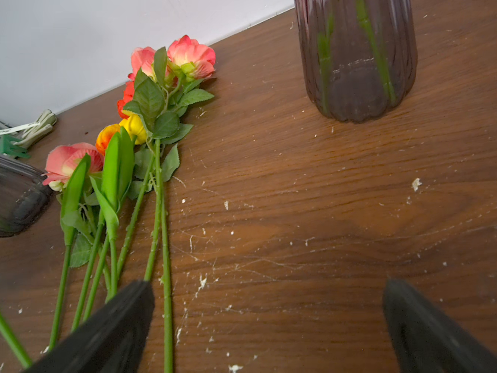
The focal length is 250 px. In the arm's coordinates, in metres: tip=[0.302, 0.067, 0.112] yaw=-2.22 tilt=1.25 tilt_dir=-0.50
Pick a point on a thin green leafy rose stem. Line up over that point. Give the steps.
Thin green leafy rose stem: pixel (67, 246)
Where the gripper would land: (318, 339)
Offset right in the picture ≈ -0.287 m
Offset up in the picture ≈ 0.101 m
Picture right, in the arm's axes = (cos(yaw), sin(yaw)) = (cos(-2.22), sin(-2.22)) = (-0.605, -0.797)
Picture up, in the arm's axes = (-sin(yaw), cos(yaw)) = (0.797, -0.605)
Move = offset right × picture right + offset up × picture up = -0.287 × (-0.605, -0.797) + 0.101 × (0.797, -0.605) = (0.254, 0.168) m
New position = tip + move = (0.302, 0.067) + (0.254, 0.168) = (0.556, 0.235) m
Length of the move = √(0.254² + 0.168²) = 0.305 m
Lined up to begin with (within 0.02 m)? 0.305 ≥ 0.02, so no
